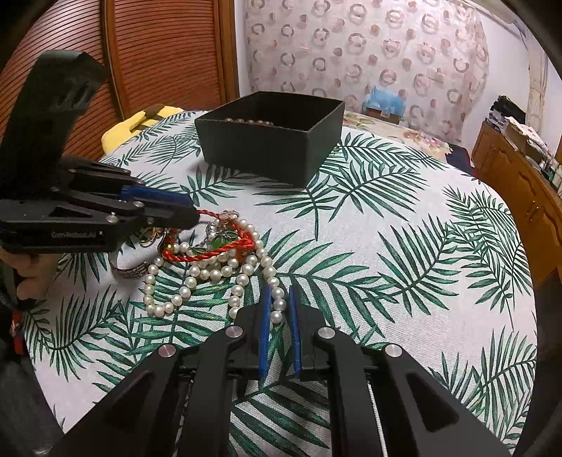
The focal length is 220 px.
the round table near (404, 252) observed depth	15cm.
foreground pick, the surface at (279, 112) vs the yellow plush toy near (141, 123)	The surface at (279, 112).
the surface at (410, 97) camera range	136cm.
